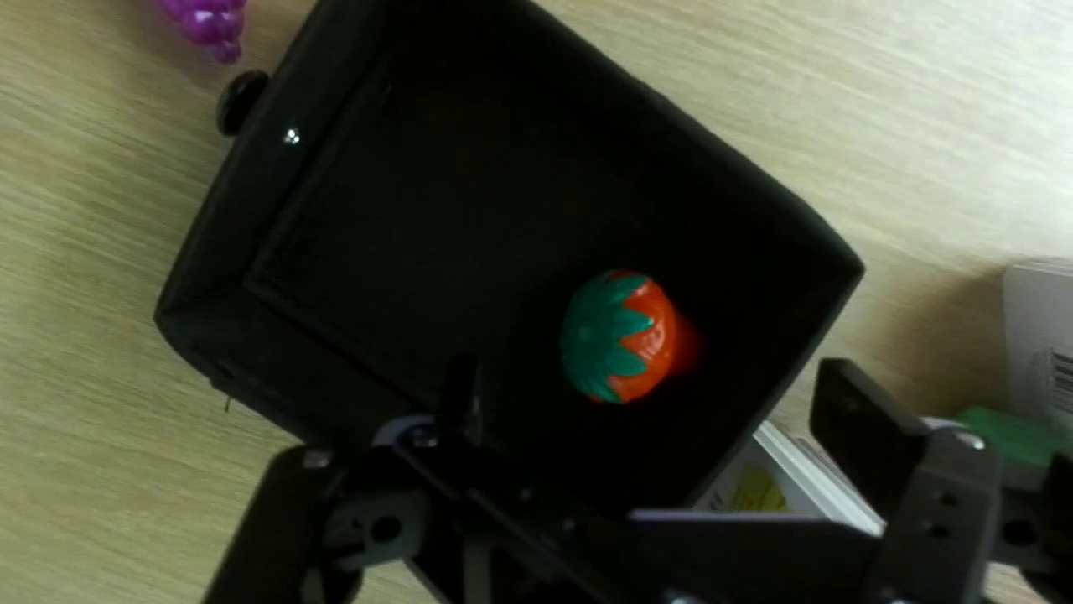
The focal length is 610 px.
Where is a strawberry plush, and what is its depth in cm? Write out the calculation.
Position in the image: (620, 340)
Edges: (565, 375), (669, 300)
Apparent size = √((669 - 565)² + (375 - 300)²) = 128 px
True size ≈ 4.5 cm
Distance = focal length × true size / apparent size = 610 × 4.5 / 128 = 21.4 cm
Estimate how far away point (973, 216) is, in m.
0.24
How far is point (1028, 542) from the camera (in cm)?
11.4
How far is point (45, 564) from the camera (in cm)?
27.2
